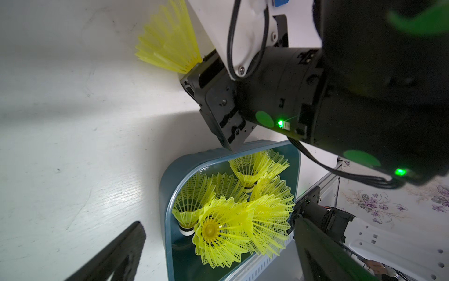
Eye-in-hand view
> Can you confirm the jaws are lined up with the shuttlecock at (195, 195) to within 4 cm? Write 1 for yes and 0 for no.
0
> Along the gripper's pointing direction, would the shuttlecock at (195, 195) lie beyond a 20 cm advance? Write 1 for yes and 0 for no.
0
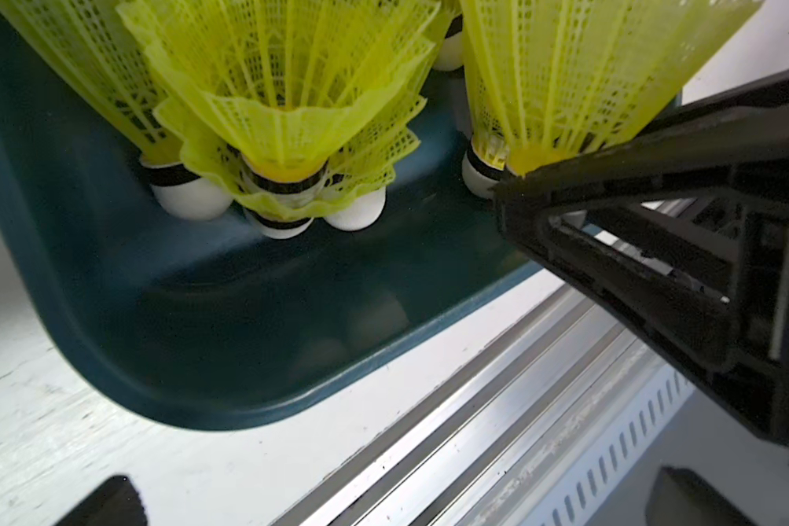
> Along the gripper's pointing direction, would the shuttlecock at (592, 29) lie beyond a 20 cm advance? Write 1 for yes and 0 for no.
0
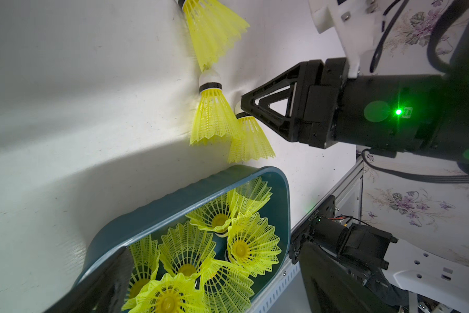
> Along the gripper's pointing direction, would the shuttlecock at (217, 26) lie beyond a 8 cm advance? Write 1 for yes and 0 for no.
1
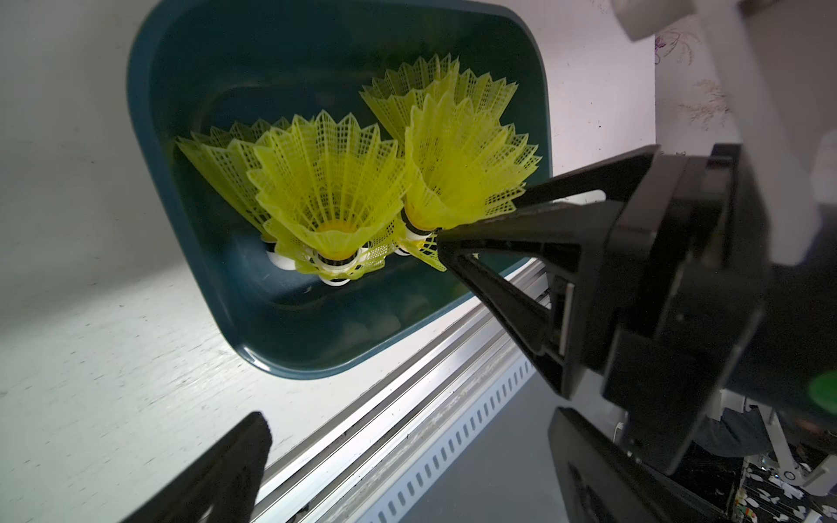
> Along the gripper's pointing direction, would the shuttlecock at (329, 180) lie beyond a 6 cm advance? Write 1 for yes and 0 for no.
1
